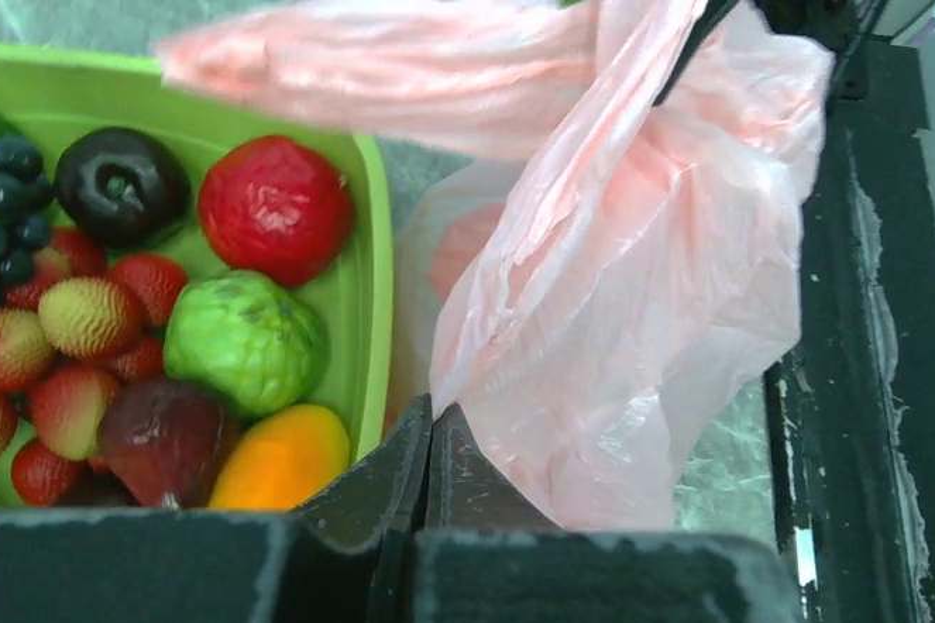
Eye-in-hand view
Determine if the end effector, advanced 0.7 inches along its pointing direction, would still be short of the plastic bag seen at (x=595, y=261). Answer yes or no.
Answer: yes
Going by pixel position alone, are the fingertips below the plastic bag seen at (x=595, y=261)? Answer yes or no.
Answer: yes
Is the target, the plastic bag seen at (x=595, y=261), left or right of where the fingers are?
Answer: right
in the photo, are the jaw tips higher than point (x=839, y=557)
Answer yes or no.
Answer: yes
